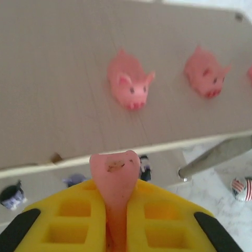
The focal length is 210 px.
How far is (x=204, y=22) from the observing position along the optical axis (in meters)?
0.28

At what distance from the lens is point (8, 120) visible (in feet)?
0.46

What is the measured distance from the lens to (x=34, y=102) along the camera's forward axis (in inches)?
5.99

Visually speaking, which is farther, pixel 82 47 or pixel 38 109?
pixel 82 47

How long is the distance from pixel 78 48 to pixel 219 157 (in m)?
0.31

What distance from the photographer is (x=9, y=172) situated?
130 mm

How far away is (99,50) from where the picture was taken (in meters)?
0.20

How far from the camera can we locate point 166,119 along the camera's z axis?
180mm

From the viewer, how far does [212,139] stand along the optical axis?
19.6cm

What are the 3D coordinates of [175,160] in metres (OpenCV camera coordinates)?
(0.118, 0.082, 0.499)

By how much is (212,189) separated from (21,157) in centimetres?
55.1

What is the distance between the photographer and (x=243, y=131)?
7.93 inches

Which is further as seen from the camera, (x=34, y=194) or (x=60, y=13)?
(x=34, y=194)

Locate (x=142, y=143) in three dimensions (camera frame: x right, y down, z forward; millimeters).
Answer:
(13, 14, 162)

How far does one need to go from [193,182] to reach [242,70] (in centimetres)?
38.2

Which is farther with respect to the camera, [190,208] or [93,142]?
[93,142]

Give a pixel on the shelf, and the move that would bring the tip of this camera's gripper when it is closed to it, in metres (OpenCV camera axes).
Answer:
(27, 78), offset (-0.076, -0.068, 0.066)

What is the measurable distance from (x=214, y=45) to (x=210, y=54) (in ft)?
0.24
